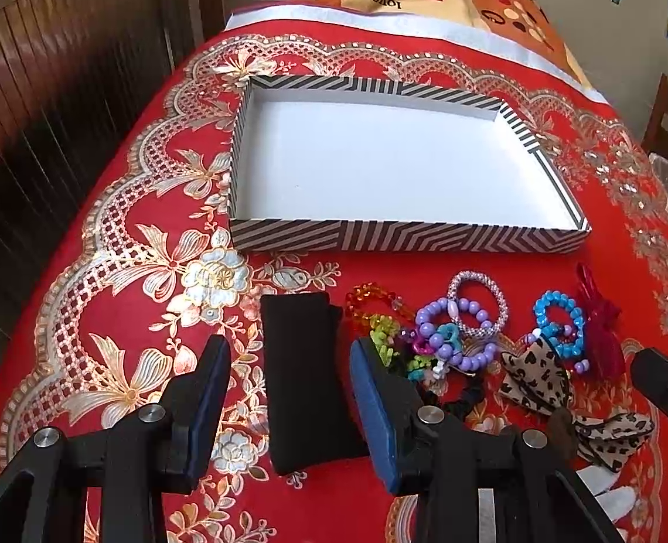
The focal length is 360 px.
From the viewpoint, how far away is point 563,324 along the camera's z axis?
0.845 ft

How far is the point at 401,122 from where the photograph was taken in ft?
1.270

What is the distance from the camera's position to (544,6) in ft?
1.974

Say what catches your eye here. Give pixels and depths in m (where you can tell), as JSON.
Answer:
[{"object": "black pouch", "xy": [307, 382], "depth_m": 0.190}, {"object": "red flowered tablecloth", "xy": [153, 252], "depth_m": 0.257}, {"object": "striped shallow box", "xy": [387, 238], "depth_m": 0.261}, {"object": "blue bead bracelet", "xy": [555, 315]}, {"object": "leopard bow", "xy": [537, 375], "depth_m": 0.199}, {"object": "dark red bow", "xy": [597, 323]}]

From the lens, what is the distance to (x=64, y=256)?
0.800 feet

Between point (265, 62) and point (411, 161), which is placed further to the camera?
point (265, 62)

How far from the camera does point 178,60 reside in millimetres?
633

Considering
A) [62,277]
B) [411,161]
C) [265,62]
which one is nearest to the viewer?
[62,277]

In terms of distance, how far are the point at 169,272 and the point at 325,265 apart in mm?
117

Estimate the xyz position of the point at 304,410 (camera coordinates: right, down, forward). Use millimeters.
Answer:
(-14, 74, 182)

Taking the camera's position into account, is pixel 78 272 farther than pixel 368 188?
No

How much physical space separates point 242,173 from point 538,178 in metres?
0.318

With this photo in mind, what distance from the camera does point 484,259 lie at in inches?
11.40

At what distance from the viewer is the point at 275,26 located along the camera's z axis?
1.457ft

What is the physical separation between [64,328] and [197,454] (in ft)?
0.726

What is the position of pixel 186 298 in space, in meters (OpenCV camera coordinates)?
(-0.104, 0.020, 0.240)

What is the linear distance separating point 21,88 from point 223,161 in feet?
0.886

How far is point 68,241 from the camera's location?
0.252 metres
